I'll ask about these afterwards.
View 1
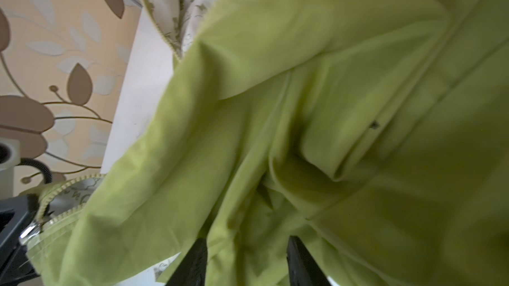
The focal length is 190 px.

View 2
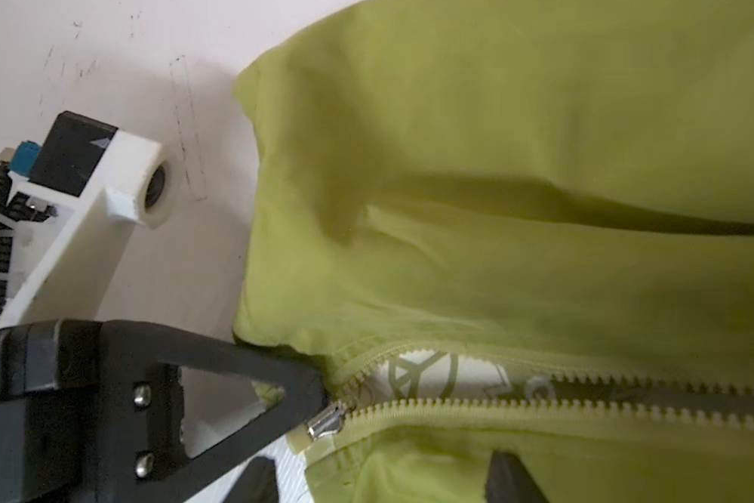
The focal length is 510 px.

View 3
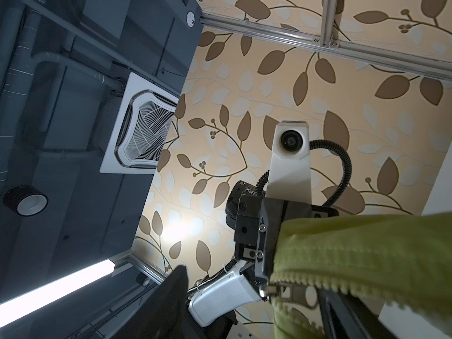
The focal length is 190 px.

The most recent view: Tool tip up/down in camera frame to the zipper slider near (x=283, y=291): Down
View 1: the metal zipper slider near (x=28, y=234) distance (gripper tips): 0.188 m
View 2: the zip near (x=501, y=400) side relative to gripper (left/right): Right
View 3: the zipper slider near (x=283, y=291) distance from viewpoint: 0.107 m
